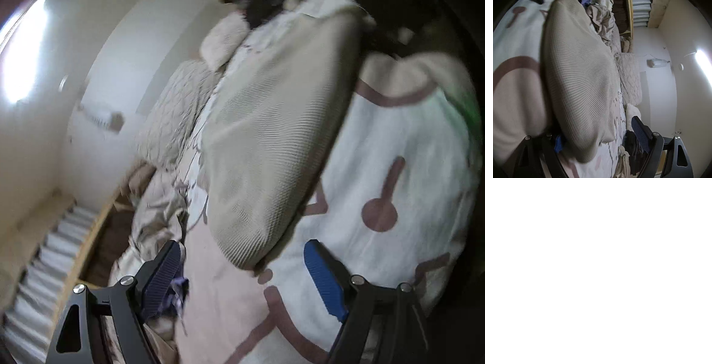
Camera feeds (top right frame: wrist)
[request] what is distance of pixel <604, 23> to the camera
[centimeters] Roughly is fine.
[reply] 34
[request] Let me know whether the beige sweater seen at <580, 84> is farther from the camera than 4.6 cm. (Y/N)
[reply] Y
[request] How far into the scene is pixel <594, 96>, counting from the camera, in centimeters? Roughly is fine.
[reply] 12
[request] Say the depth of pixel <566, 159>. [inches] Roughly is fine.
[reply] 3
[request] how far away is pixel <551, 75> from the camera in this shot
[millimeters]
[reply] 67
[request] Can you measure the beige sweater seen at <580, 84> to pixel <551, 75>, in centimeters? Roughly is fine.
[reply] 3
